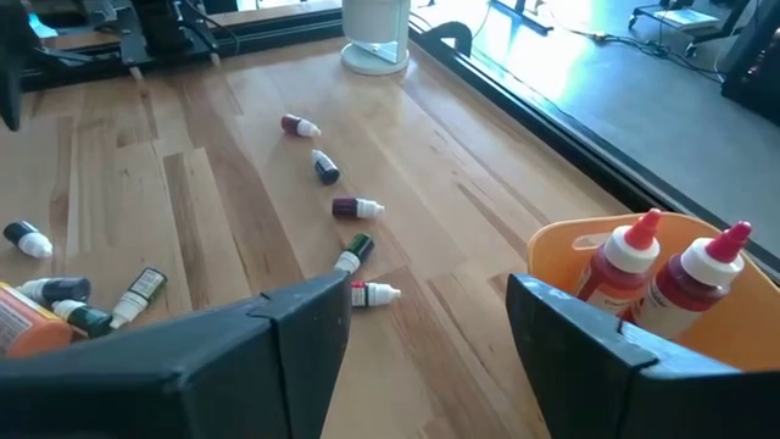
If the camera pans right, will the orange bottle seen at 33,331 drift toward the middle of the frame?
No
From the viewpoint of someone standing in front of the camera but facing toward the lens, on which side, left or right, does the orange bottle seen at 33,331 sit relative to the nozzle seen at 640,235?
Right
Which direction, left or right, would a camera pan that heads toward the nozzle?
Right
